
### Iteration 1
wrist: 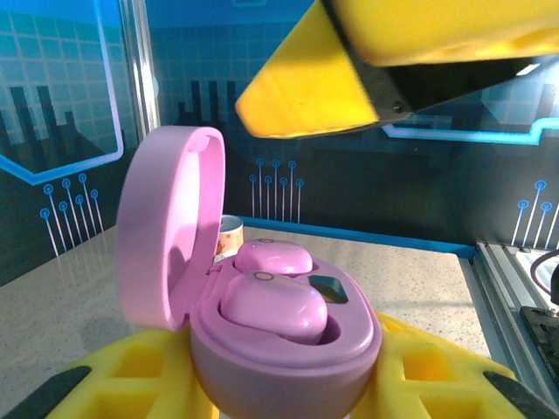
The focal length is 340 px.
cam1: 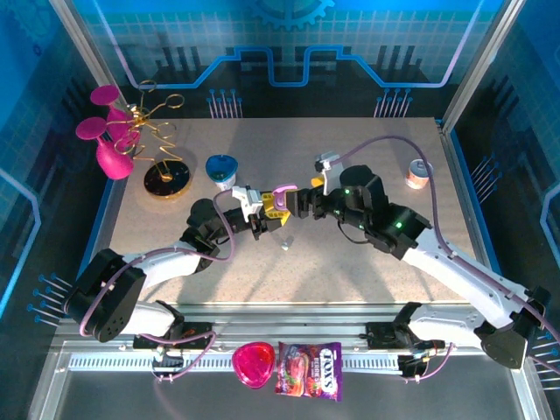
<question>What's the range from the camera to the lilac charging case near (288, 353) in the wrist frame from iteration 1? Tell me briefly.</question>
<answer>5.9 centimeters from the camera.</answer>
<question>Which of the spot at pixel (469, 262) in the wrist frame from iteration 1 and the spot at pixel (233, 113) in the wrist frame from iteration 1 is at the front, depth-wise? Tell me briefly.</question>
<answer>The spot at pixel (469, 262) in the wrist frame from iteration 1, I think.</answer>

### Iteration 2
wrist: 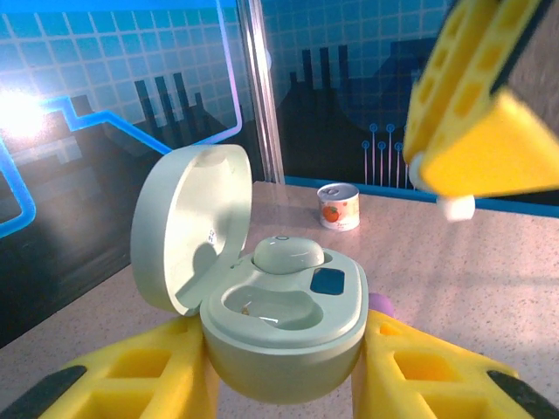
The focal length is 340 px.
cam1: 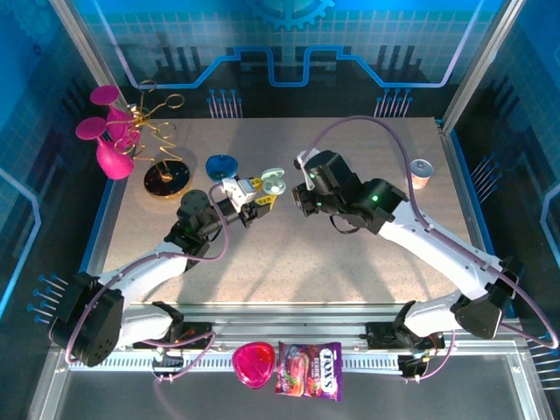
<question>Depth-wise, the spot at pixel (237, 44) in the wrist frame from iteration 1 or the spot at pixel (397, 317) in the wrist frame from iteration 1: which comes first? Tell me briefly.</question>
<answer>Pretty sure it's the spot at pixel (397, 317) in the wrist frame from iteration 1.</answer>
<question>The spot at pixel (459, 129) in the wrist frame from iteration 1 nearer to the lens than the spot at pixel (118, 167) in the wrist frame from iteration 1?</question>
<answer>Yes</answer>
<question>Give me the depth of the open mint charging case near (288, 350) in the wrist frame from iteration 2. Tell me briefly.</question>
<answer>It's roughly 6.4 centimeters from the lens.</answer>
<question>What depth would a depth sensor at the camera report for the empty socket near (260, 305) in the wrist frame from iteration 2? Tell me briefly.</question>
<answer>It's about 8.1 centimeters away.</answer>
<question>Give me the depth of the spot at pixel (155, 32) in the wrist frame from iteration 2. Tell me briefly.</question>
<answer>I'd estimate 59.5 centimeters.</answer>
